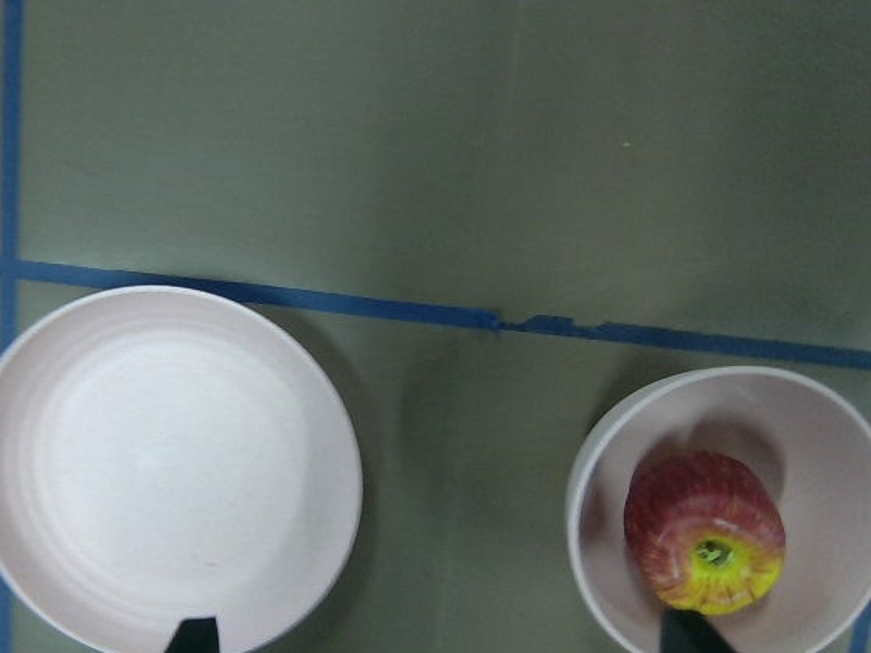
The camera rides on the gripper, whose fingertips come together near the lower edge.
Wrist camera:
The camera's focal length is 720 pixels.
Measured along the approach axis, the fingertips are short of the plate at (162, 458) by 0.23m.
